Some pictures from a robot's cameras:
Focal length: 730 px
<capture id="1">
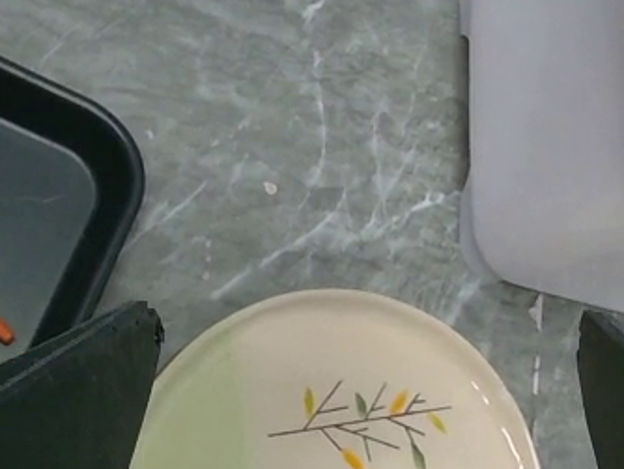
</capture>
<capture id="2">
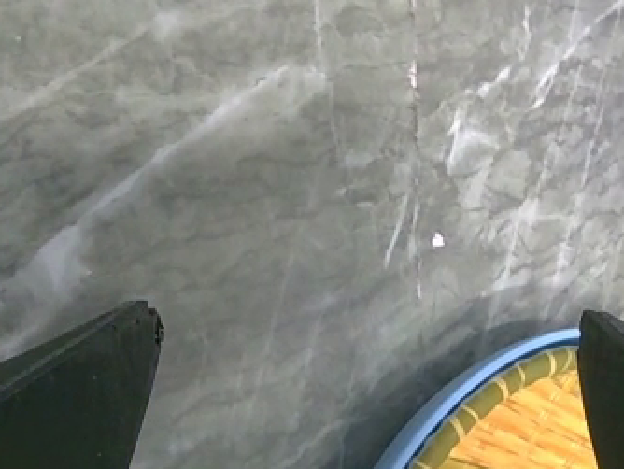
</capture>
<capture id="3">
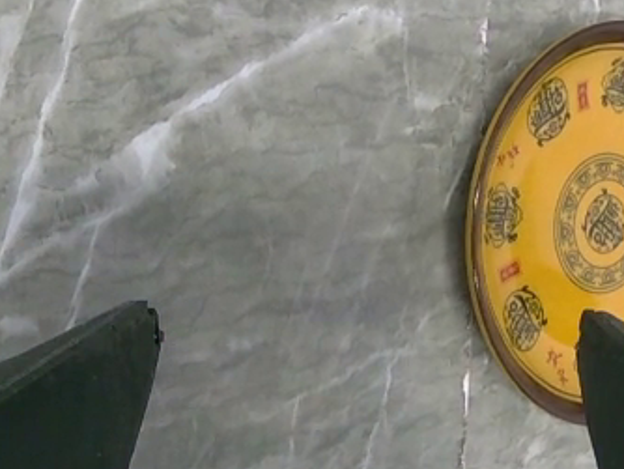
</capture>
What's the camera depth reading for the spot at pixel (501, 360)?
~24.1 centimeters
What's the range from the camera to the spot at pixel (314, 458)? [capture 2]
~23.1 centimeters
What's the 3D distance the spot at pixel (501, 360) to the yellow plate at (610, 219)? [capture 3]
~8.1 centimeters
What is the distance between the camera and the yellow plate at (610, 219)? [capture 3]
~27.8 centimeters
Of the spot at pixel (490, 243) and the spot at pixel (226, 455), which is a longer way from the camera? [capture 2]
the spot at pixel (490, 243)
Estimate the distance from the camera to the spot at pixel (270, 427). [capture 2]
~22.2 centimeters
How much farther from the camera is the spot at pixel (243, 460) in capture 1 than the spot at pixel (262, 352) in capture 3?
7.7 centimeters
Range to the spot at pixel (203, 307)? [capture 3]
~21.5 centimeters
